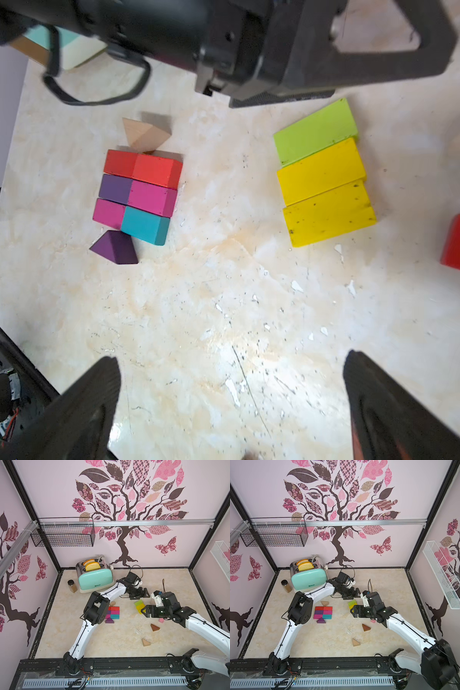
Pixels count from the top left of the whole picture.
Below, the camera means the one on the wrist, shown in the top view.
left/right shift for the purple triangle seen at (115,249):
Left: 13 cm.
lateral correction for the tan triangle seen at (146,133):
Left: 9 cm.
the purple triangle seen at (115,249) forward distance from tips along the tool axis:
18 cm.
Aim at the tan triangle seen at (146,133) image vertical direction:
Up.
